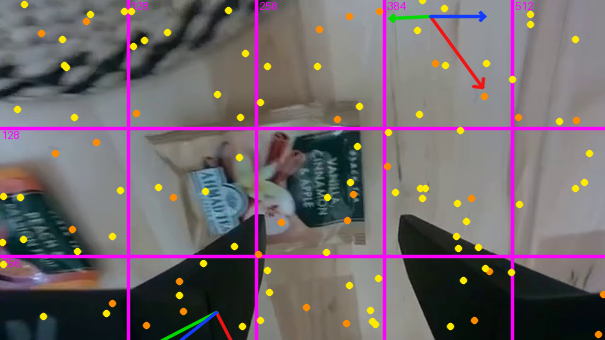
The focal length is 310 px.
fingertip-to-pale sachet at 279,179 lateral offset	2.0 centimetres left
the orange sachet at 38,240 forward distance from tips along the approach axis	1.7 centimetres
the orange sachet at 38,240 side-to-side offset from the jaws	12.6 centimetres left
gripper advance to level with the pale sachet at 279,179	1.8 centimetres
